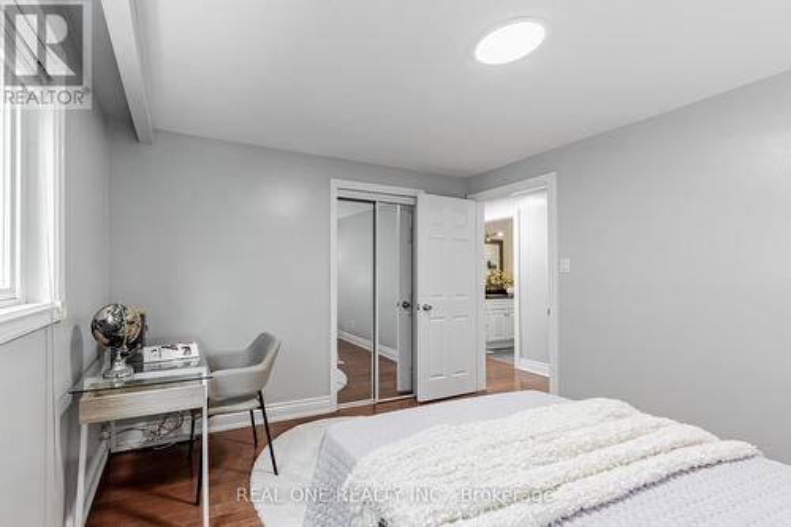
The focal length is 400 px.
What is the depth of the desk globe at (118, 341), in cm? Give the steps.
Endpoints: (117, 303), (117, 379)
Physical size ≈ 37.7 cm
Apparent size = 379 - 303 = 76 px
Distance from the camera = focal length · physical size / apparent size = 400 · 37.7 / 76 = 198.4 cm
